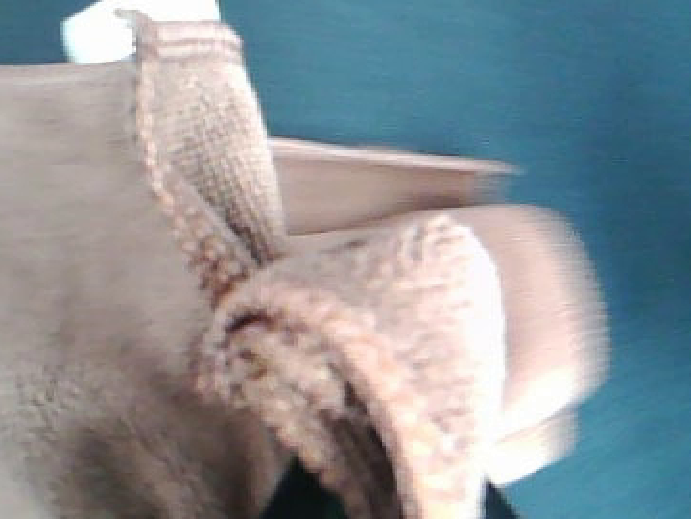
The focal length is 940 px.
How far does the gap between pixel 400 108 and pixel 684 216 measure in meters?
0.12

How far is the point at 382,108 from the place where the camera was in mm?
288

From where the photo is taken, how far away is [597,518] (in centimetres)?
30.1

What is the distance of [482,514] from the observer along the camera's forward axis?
9.3 centimetres

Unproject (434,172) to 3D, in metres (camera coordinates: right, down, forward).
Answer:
(0.027, -0.027, 0.288)

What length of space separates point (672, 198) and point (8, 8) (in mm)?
227

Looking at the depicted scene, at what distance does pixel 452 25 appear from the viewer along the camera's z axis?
0.30 metres

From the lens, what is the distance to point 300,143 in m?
0.27

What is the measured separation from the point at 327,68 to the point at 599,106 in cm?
10.5

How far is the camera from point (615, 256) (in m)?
0.32

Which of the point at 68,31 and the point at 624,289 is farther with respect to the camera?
the point at 624,289

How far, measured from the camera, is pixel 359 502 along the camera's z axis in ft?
0.30

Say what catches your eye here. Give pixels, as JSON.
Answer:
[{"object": "small white tag", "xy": [146, 4]}]

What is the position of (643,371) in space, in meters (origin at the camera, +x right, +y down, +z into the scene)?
(0.101, 0.038, 0.319)

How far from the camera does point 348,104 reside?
28.3 cm

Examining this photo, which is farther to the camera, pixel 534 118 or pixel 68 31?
pixel 534 118

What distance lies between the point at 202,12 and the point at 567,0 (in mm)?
135
